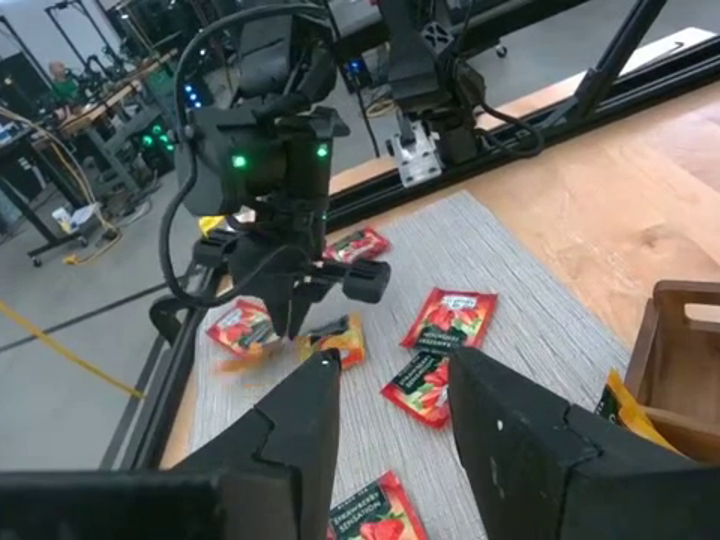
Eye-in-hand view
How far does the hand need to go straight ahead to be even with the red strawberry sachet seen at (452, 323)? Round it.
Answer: 28 centimeters
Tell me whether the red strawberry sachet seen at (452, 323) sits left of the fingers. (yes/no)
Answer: No
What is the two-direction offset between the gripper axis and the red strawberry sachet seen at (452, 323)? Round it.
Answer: 8 centimeters right / 12 centimeters down
